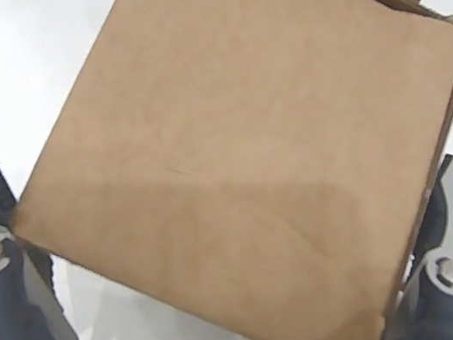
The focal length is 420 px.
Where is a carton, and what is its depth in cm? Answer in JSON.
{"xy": [254, 140], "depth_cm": 9.5}
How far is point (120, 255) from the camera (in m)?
0.09
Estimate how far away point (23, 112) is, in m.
0.18
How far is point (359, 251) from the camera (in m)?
0.09
